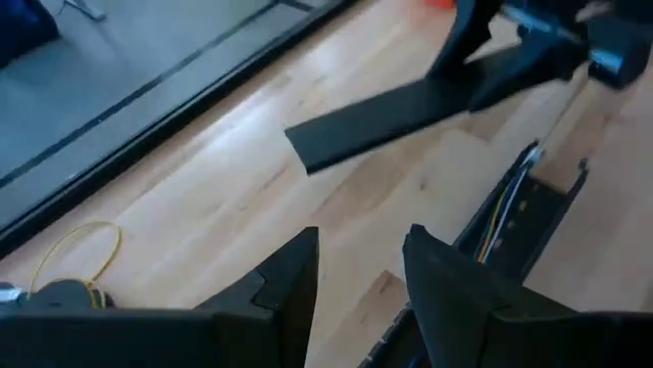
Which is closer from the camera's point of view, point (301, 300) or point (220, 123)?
point (301, 300)

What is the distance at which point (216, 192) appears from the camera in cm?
37.2

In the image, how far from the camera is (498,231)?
11.53 inches

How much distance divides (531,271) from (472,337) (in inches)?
10.08

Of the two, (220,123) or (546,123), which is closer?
(546,123)

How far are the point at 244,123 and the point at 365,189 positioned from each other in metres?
0.19

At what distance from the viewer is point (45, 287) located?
0.29 metres

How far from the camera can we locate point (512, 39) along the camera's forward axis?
1.491ft

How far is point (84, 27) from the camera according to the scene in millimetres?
2198

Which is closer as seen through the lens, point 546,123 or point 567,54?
point 567,54

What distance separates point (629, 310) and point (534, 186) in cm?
11.9

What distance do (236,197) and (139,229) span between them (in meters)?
0.11

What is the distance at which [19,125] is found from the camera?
1.67 meters

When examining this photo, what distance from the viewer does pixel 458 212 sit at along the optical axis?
0.32 metres

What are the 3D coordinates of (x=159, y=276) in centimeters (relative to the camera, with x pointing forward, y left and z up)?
(32.2, 16.6, -8.7)

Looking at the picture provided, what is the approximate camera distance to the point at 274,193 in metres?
0.36

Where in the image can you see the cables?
(502, 217)

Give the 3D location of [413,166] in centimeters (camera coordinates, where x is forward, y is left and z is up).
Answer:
(35.4, -9.1, 2.3)
